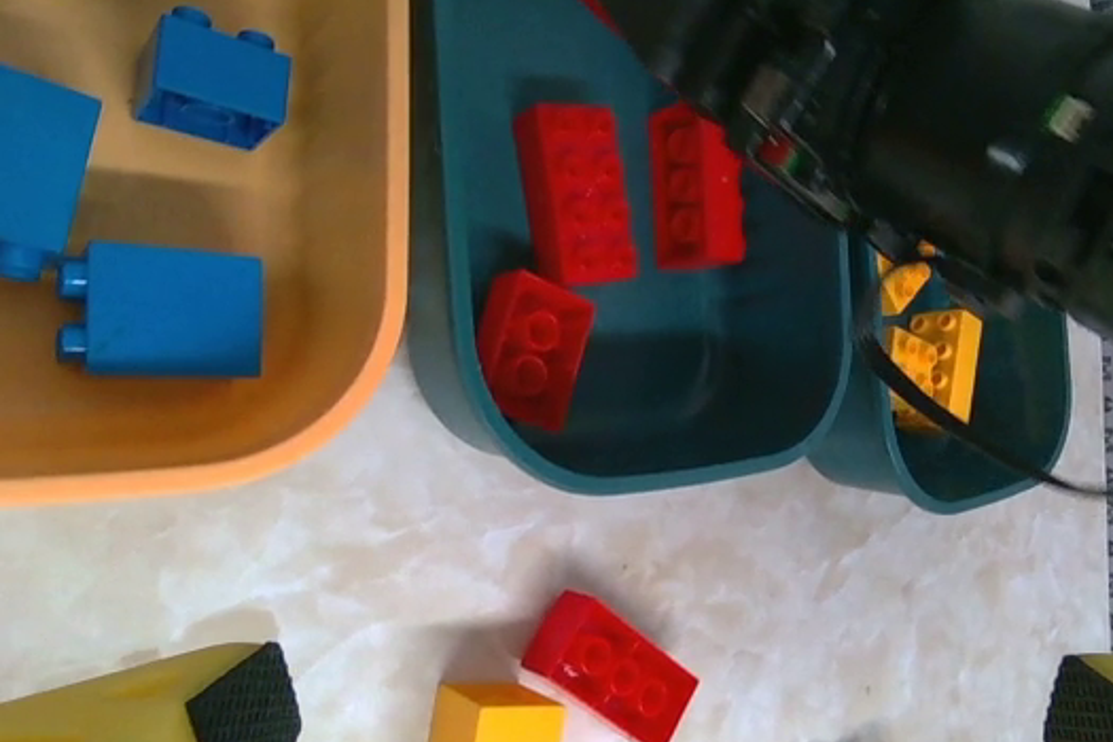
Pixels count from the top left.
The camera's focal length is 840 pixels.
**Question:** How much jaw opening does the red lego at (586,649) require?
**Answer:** 3.0 centimetres

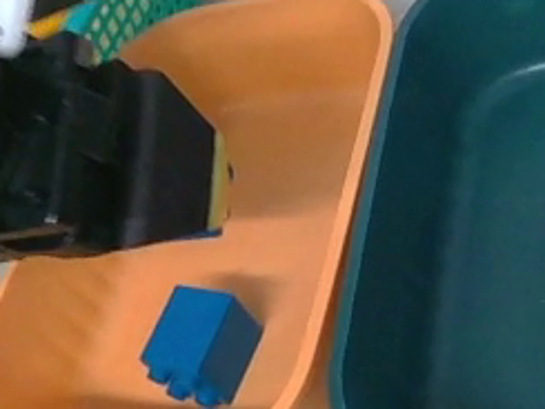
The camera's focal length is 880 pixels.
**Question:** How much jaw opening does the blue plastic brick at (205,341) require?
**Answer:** 4.2 centimetres

